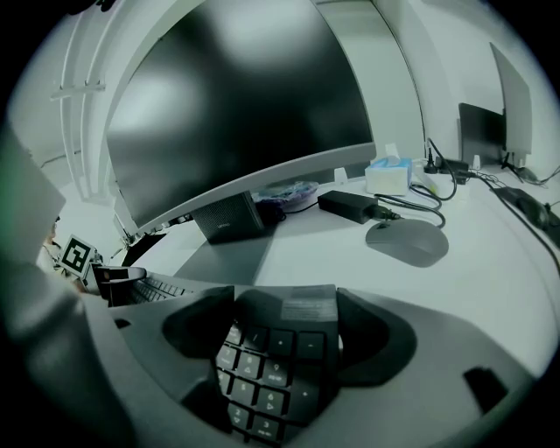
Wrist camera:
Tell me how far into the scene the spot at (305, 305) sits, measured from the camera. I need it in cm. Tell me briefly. The spot at (305, 305) is at a depth of 8.7 centimetres.
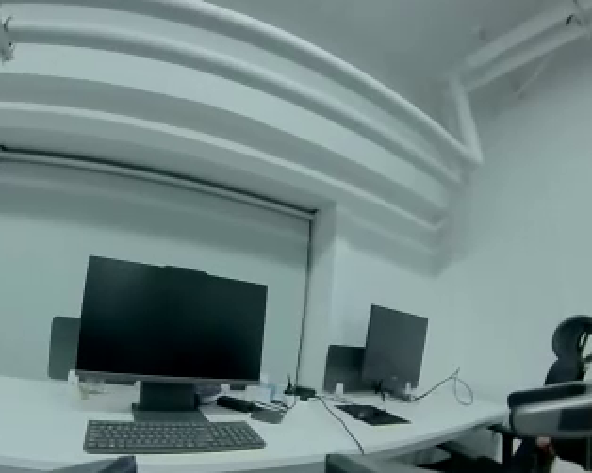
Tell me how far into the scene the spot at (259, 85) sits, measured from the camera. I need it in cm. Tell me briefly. The spot at (259, 85) is at a depth of 120.0 centimetres.
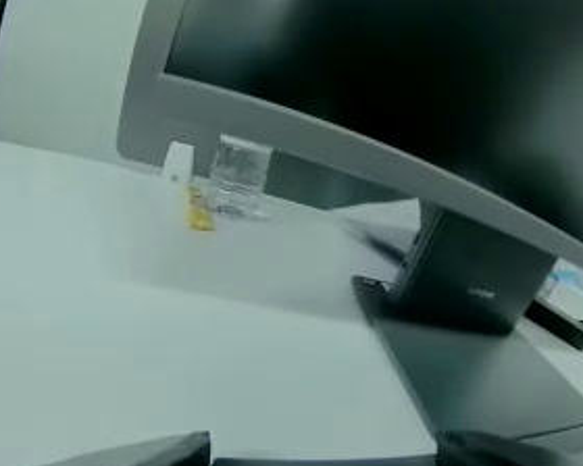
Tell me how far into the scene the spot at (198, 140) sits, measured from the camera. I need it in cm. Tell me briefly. The spot at (198, 140) is at a depth of 45.5 centimetres.
